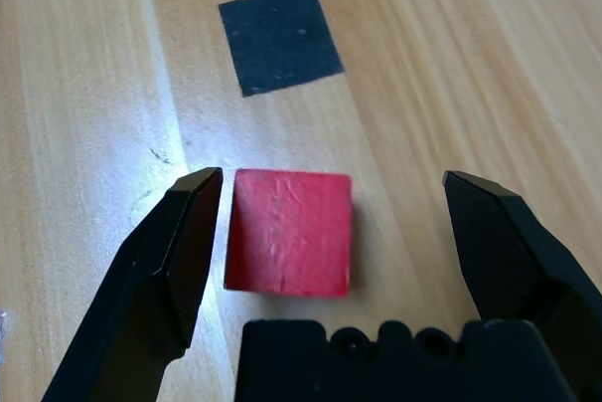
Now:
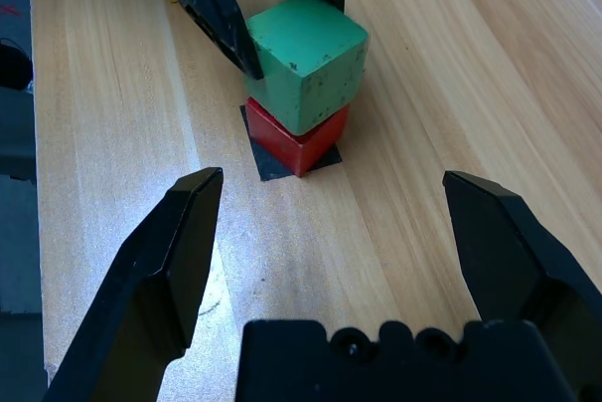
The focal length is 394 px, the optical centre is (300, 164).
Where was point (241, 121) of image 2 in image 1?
[220, 23]
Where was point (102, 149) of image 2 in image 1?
[53, 61]
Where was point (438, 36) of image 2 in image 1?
out of view
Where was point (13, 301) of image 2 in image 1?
hidden
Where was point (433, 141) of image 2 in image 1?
[463, 45]
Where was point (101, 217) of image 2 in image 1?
[52, 141]
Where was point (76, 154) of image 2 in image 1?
[23, 67]
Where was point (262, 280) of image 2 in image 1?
hidden
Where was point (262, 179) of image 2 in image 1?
[244, 94]
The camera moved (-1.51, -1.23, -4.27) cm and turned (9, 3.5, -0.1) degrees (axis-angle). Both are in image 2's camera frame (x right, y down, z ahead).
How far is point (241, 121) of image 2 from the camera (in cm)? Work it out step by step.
Same point in image 1: (220, 23)
Lens distortion: small
Without the rotation = (220, 23) rotated by (-9, -3.5, 0.1) degrees = (199, 88)
Shift in x = 199 - 241 = -42 px
Pixels from centre = 199 - 300 = -101 px
Depth = (focal length × move right - pixels from centre × move ahead) / shift = (394 × (-1.51) - (-101) × (-4.27)) / (-42) = (-594.94 - 431.27) / (-42) = -1026.21 / (-42) = 24.4 cm
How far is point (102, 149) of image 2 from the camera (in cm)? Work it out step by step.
Same point in image 1: (53, 61)
Lens distortion: small
Without the rotation = (53, 61) rotated by (-9, -3.5, 0.1) degrees = (26, 122)
Shift in x = 26 - 102 = -76 px
Pixels from centre = 26 - 300 = -274 px
Depth = (focal length × move right - pixels from centre × move ahead) / shift = (394 × (-1.51) - (-274) × (-4.27)) / (-76) = (-594.94 - 1169.98) / (-76) = -1764.92 / (-76) = 23.2 cm
